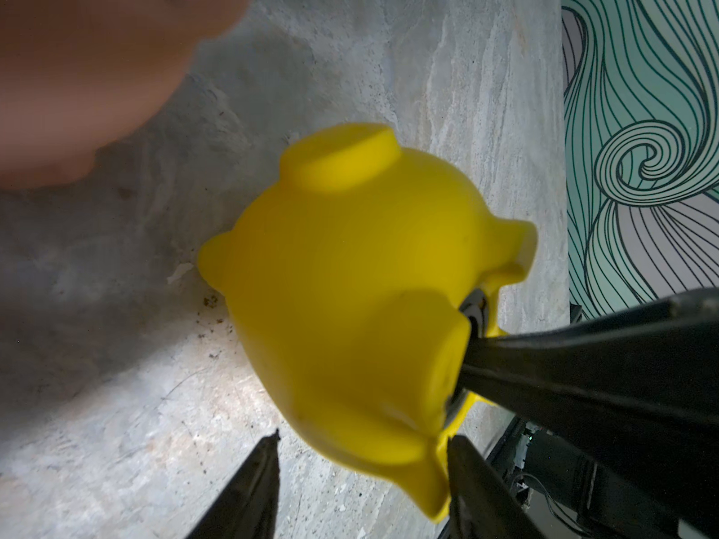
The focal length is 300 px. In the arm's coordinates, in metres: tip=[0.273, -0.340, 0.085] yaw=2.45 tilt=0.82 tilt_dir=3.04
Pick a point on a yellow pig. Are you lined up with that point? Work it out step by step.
Yellow pig: at (344, 290)
Spot straight below the gripper: (358, 446)
Offset right in the picture: about -0.010 m
Offset up in the picture: about 0.048 m
Picture right, in the arm's axes = (cos(yaw), sin(yaw)) = (cos(2.45), sin(2.45)) = (-0.770, 0.638)
Picture up, in the arm's axes = (-sin(yaw), cos(yaw)) = (-0.638, -0.770)
Move = offset right * picture right + offset up * picture up = -0.010 * (-0.770, 0.638) + 0.048 * (-0.638, -0.770) = (-0.023, -0.043) m
New position = tip + move = (0.273, -0.340) + (-0.023, -0.043) = (0.250, -0.383) m
Length of the move = sqrt((-0.023)^2 + (-0.043)^2) = 0.049 m
Lined up (within 0.02 m)? 0.049 >= 0.02, so no
